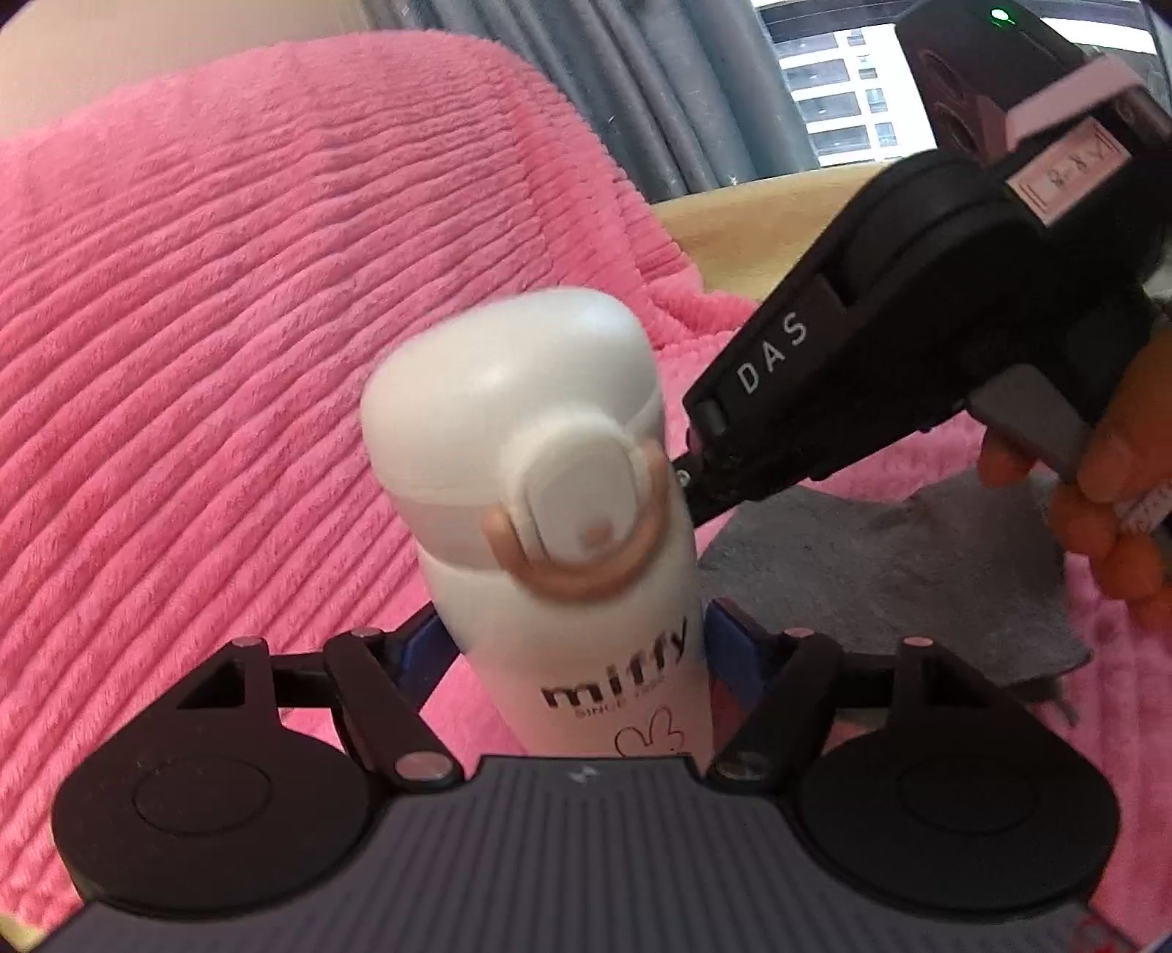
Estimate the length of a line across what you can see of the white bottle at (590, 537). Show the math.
Physical size ≈ 5.5 cm
Edge pixels: (424, 576), (688, 515)
Size in pixels = √((688 - 424)² + (576 - 515)²) = 271 px
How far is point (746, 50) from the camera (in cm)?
39.6
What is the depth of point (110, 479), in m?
0.191
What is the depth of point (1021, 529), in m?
0.164
